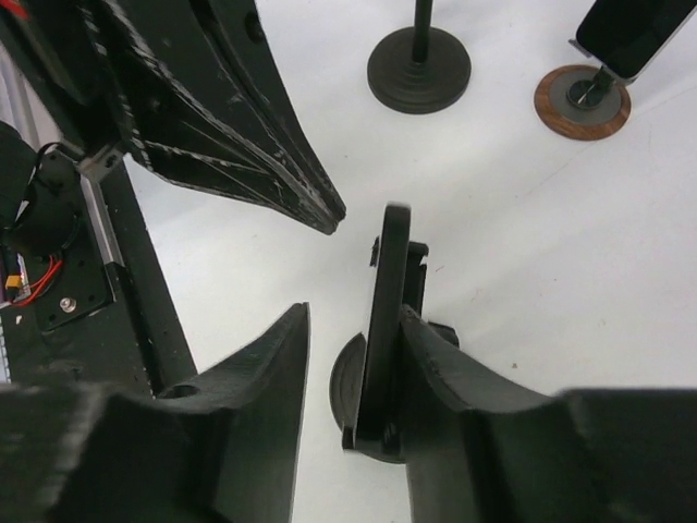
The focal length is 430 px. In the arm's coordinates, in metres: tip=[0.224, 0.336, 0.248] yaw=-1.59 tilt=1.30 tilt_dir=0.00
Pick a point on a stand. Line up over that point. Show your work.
Stand: pixel (419, 68)
Spot straight below the gripper: (376, 393)
Offset right in the image ~ 0.056 m
Offset up in the image ~ 0.325 m
Image right, in the arm's axes = (cos(yaw), sin(yaw)) = (cos(-1.59), sin(-1.59)) = (-0.019, -1.000)
Image up, in the arm's axes = (-sin(yaw), cos(yaw)) = (1.000, -0.019)
Move = offset right * image right + offset up * image up = 0.056 * (-0.019, -1.000) + 0.325 * (1.000, -0.019) = (0.324, -0.062) m
Goal = tip + move = (0.224, 0.336) + (0.324, -0.062) = (0.548, 0.274) m
Length of the move = sqrt(0.324**2 + (-0.062)**2) = 0.330 m
Lined up before the move (within 0.02 m)? 0.330 >= 0.02, so no
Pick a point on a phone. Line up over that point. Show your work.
Phone: pixel (623, 33)
Spot straight below the gripper: (376, 393)
Offset right in the image ~ 0.218 m
Offset up in the image ~ 0.274 m
Image right, in the arm's axes = (cos(yaw), sin(yaw)) = (cos(-1.59), sin(-1.59)) = (-0.019, -1.000)
Image up, in the arm's axes = (-sin(yaw), cos(yaw)) = (1.000, -0.019)
Move = offset right * image right + offset up * image up = 0.218 * (-0.019, -1.000) + 0.274 * (1.000, -0.019) = (0.270, -0.223) m
Goal = tip + move = (0.224, 0.336) + (0.270, -0.223) = (0.494, 0.113) m
Length of the move = sqrt(0.270**2 + (-0.223)**2) = 0.350 m
Lined up before the move (within 0.02 m)? 0.350 >= 0.02, so no
